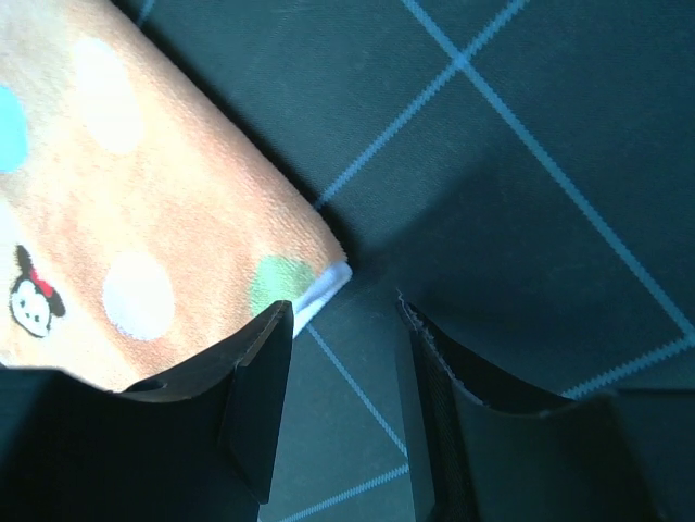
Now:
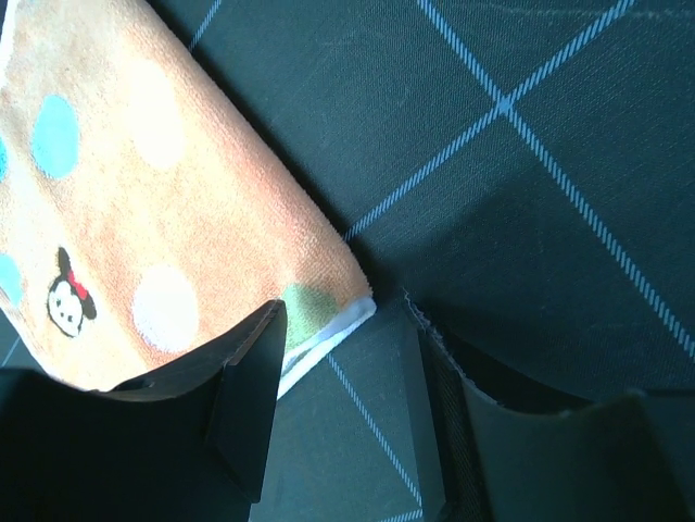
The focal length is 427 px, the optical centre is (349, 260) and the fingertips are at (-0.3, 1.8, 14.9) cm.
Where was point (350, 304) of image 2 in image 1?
[326, 271]
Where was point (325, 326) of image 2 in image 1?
[302, 295]
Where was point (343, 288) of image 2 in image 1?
[318, 255]
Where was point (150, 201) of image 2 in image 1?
[111, 188]
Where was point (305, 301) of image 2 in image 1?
[281, 272]
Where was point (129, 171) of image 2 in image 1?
[86, 158]
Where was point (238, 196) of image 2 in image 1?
[204, 173]
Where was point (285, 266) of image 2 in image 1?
[258, 240]
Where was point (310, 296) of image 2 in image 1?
[285, 266]
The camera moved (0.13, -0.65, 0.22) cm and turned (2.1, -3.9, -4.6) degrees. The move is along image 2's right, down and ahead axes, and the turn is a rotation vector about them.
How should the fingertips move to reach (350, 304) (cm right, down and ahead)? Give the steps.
Same point in image 1: (326, 271)
Lens distortion: small
Without the rotation = (326, 271) rotated by (-2.1, 3.9, 4.6) degrees = (354, 286)
Disparity in y = 286 - 304 = -18 px
Pixels from centre = 286 - 260 = 26 px
Depth = (focal length · move down - pixels from centre · move ahead) / disparity = (427 · (-0.65) - 26 · 0.22) / (-18) = (-277.55 - 5.72) / (-18) = -283.27 / (-18) = 15.7 cm
Right of the camera = (x - centre x) · depth / focal length = (350 - 349) · 15.7 / 427 = 0.0 cm
Down from the camera = (y - centre y) · depth / focal length = (304 - 260) · 15.7 / 427 = 1.6 cm
From the fingertips = (right, down, depth) - fingertips = (0.0, 1.6, 15.7) - (-0.3, 1.8, 14.9) = (0.3, -0.2, 0.8) cm
Between the fingers? maybe
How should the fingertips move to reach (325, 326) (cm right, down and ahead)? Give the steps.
Same point in image 1: (302, 295)
Lens distortion: small
Without the rotation = (302, 295) rotated by (-2.1, 3.9, 4.6) degrees = (328, 308)
Disparity in y = 308 - 326 = -18 px
Pixels from centre = 308 - 260 = 48 px
Depth = (focal length · move down - pixels from centre · move ahead) / disparity = (427 · (-0.65) - 48 · 0.22) / (-18) = (-277.55 - 10.56) / (-18) = -288.11 / (-18) = 16.0 cm
Right of the camera = (x - centre x) · depth / focal length = (325 - 349) · 16.0 / 427 = -0.9 cm
Down from the camera = (y - centre y) · depth / focal length = (326 - 260) · 16.0 / 427 = 2.5 cm
From the fingertips = (right, down, depth) - fingertips = (-0.9, 2.5, 16.0) - (-0.3, 1.8, 14.9) = (-0.6, 0.7, 1.1) cm
Between the fingers? maybe
